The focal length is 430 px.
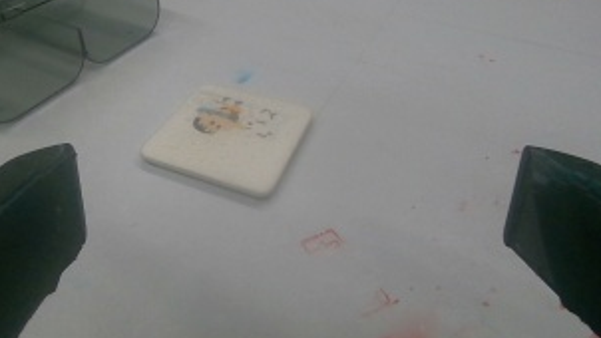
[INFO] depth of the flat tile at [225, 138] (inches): 7
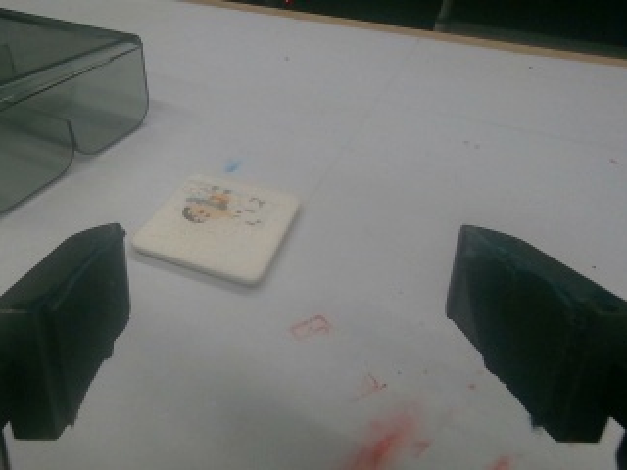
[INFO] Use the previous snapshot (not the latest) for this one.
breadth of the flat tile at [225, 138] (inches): 2
